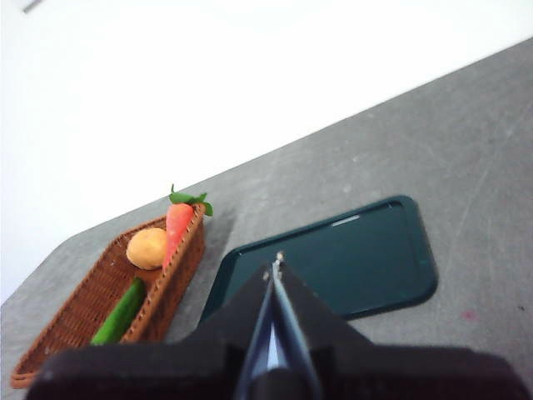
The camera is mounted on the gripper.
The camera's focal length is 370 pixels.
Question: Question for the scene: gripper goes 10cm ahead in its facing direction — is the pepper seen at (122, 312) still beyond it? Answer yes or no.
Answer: yes

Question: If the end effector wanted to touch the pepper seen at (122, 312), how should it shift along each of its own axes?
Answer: 7.7in to the left, 9.6in down and 11.9in forward

